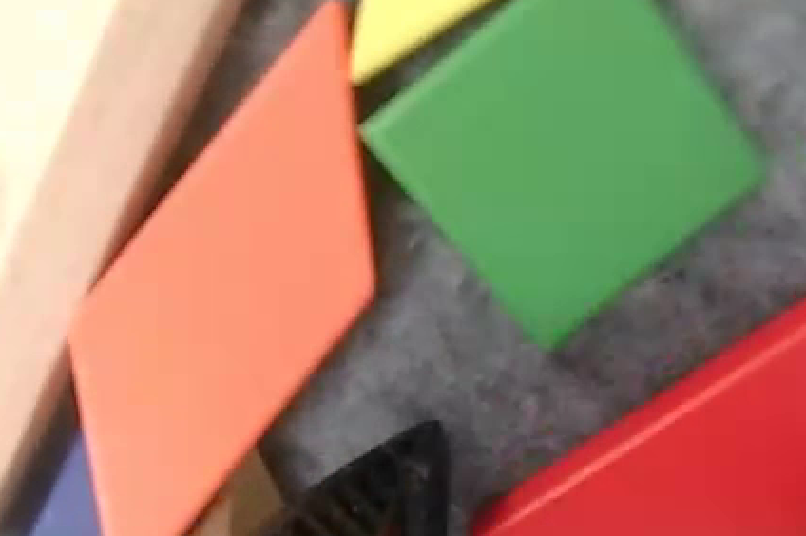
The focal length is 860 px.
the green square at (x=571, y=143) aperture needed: 3.5 cm
